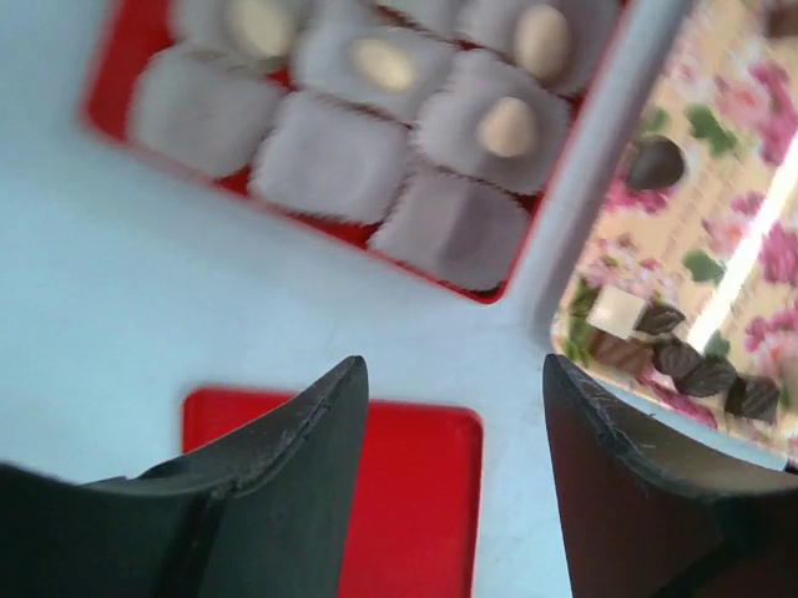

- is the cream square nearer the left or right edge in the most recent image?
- Right.
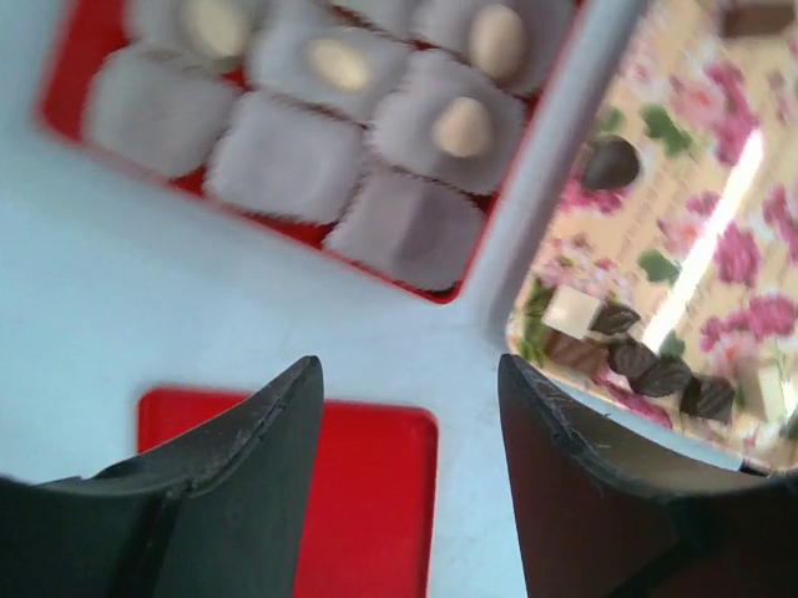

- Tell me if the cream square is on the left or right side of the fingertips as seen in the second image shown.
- Right.
